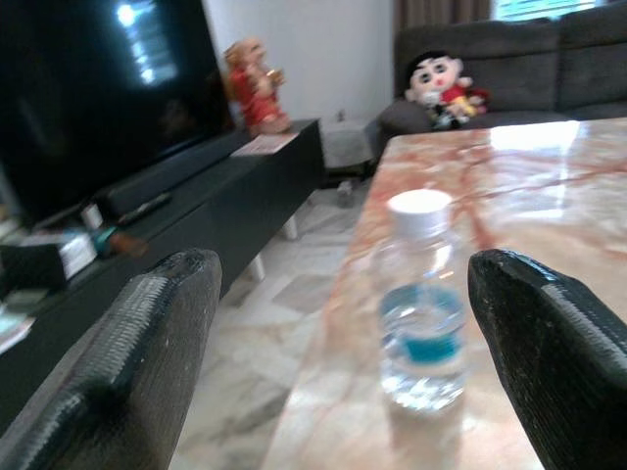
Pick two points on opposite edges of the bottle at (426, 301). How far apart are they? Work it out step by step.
Real span ≈ 4.7 cm
Edges: (379, 306), (461, 298)
Span in the image = √((461 − 379)² + (306 − 298)²) = 82 px
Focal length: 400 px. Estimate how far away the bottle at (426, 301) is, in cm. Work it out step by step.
Distance from the camera = focal length × real span ÷ span in the image = 400 × 4.7 ÷ 82 = 22.9 cm
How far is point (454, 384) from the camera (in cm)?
25.6
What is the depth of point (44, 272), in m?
0.802
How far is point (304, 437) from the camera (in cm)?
25.0
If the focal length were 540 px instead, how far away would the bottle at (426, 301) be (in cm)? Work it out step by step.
Distance from the camera = focal length × real span ÷ span in the image = 540 × 4.7 ÷ 82 = 31.0 cm
